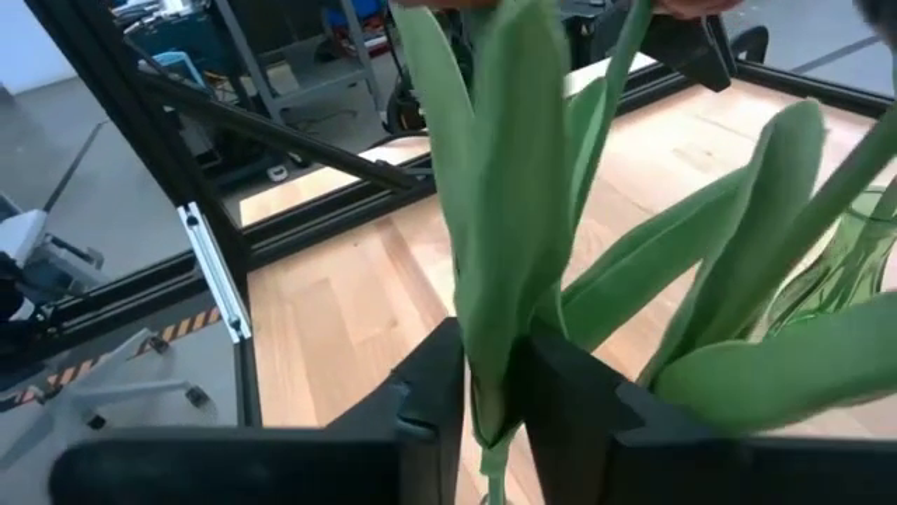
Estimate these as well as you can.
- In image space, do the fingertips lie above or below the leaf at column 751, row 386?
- above
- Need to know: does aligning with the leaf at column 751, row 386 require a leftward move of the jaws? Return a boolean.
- false
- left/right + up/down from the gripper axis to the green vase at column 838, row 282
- right 23.3 cm, then down 5.9 cm
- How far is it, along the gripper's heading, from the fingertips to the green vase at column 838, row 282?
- approx. 16.1 cm
